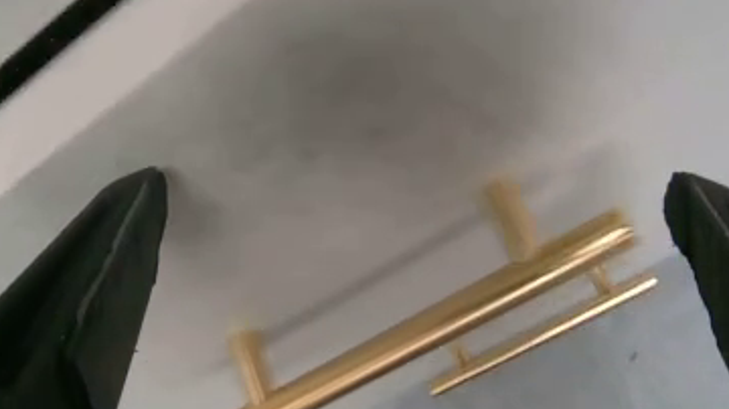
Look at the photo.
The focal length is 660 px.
Straight-line distance, the surface at (622, 339) to the surface at (584, 371)? In cm, please.
4.6 cm.

For this image, determine the depth of the surface at (561, 353). In cm, please.
61.4 cm.

Tell me how far into the scene the surface at (683, 345) sits, measured from the camera. In cm, please.
57.1 cm.

